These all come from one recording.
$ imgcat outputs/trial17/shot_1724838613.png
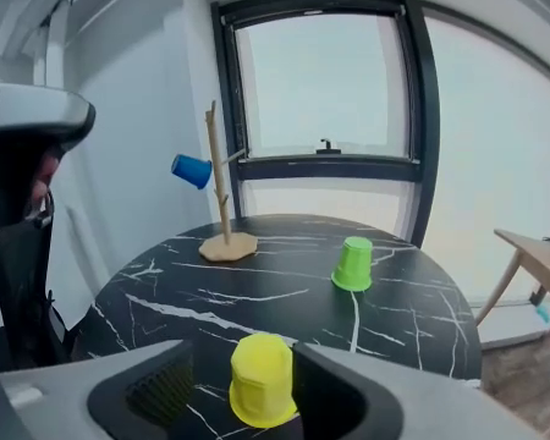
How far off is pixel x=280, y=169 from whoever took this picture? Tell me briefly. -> I'd say 35.4 inches.
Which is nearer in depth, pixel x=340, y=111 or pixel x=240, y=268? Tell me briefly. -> Pixel x=240, y=268 is nearer.
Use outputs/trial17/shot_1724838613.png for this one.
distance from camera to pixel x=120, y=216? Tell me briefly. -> Approximately 31.3 inches.
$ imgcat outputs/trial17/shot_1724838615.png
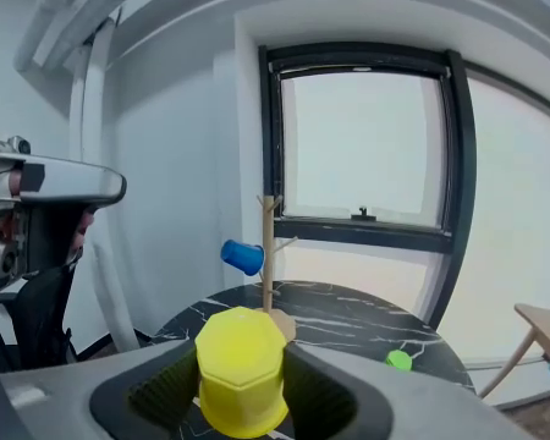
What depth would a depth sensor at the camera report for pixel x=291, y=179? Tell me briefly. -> Estimated at 37.3 inches.
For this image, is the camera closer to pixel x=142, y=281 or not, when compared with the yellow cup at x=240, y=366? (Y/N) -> N
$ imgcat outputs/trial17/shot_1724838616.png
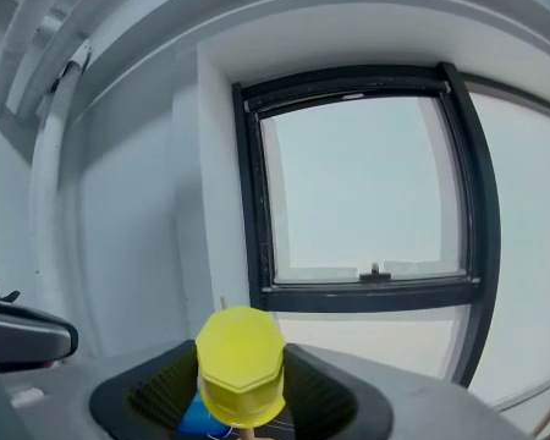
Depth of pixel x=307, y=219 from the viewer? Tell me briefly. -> Approximately 29.2 inches.
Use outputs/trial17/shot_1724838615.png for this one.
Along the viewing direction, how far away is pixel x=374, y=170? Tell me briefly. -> 33.6 inches or so.
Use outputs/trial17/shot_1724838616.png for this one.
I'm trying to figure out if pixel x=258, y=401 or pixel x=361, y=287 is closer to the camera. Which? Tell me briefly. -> Pixel x=258, y=401, by the look of it.
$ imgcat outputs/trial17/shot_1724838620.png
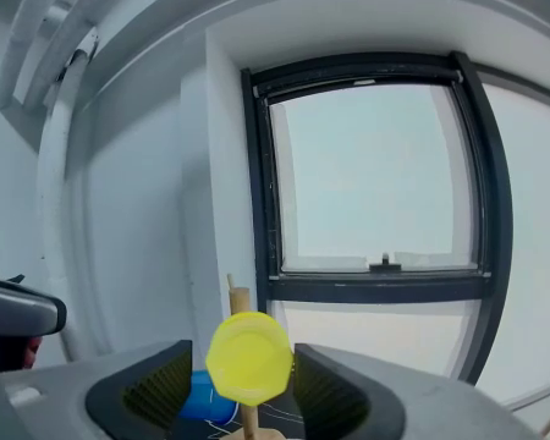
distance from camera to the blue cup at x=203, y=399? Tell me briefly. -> Close to 5.0 inches.
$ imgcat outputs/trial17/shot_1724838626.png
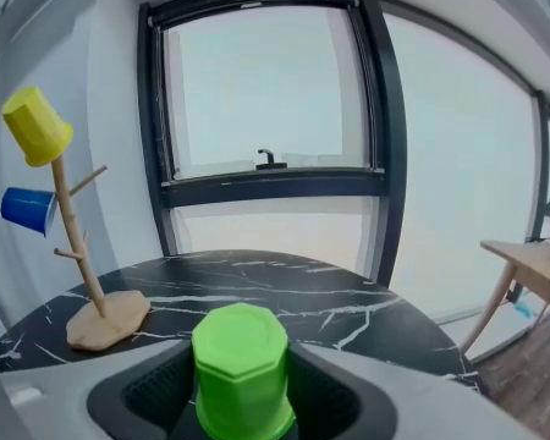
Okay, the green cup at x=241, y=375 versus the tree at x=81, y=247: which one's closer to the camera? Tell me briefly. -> Should be the green cup.
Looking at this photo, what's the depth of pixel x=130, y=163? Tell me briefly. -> 19.7 inches from the camera.
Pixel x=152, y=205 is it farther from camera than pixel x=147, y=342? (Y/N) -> Y
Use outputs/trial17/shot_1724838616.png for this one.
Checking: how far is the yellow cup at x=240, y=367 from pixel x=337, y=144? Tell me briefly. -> About 31.3 inches.
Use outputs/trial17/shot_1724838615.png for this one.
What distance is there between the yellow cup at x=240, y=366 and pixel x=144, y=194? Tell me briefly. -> I'd say 36.8 inches.
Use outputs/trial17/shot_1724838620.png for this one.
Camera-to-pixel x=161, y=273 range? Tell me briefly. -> The camera is 18.6 inches from pixel x=161, y=273.
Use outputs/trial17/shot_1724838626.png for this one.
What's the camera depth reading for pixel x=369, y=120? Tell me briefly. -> That's 26.4 inches.
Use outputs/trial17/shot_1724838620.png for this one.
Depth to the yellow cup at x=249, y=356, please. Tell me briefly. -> Around 3.5 inches.
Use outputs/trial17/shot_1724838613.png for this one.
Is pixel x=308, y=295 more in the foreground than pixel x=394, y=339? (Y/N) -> N
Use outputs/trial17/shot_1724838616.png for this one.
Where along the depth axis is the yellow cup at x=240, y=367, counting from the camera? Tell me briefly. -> About 2.8 inches from the camera.
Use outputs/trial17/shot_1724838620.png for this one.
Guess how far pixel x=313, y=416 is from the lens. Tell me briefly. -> Approximately 2.4 inches.
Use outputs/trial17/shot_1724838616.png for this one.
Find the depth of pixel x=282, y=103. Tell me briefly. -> The camera is 27.5 inches from pixel x=282, y=103.
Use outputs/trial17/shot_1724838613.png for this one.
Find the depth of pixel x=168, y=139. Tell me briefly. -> About 25.0 inches.
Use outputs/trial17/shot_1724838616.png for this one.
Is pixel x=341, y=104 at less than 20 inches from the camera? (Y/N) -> N
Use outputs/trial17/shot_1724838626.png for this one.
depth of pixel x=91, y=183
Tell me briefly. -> Close to 13.8 inches.
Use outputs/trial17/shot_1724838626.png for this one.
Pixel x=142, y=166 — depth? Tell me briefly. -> Approximately 22.5 inches.
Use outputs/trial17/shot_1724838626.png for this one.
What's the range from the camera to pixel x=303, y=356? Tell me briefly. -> It's about 3.0 inches away.
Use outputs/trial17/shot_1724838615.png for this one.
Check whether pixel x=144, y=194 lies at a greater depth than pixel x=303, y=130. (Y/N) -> N
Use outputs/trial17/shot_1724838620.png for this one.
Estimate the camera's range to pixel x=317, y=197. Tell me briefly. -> About 28.6 inches.
